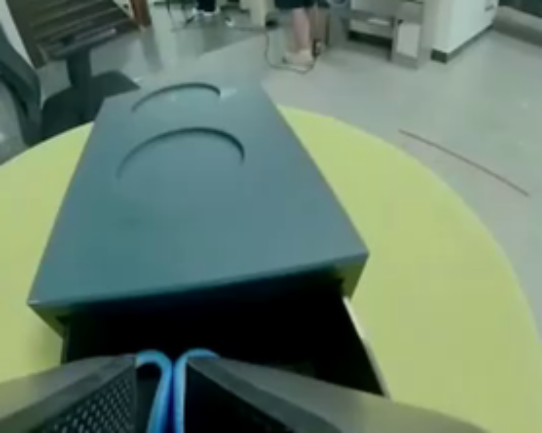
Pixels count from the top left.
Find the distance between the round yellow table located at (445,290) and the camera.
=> 0.19 m
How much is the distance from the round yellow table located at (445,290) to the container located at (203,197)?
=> 0.16 m
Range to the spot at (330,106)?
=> 1.78 m
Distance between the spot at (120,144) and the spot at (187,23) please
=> 3.16 m
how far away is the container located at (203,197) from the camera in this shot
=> 0.15 m
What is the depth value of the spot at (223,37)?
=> 2.11 m
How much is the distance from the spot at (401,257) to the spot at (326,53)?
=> 2.61 m
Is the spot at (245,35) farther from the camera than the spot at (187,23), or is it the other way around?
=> the spot at (187,23)
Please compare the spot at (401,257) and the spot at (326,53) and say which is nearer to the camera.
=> the spot at (401,257)
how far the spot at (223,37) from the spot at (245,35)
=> 0.17 m
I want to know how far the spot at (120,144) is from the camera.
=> 0.18 m
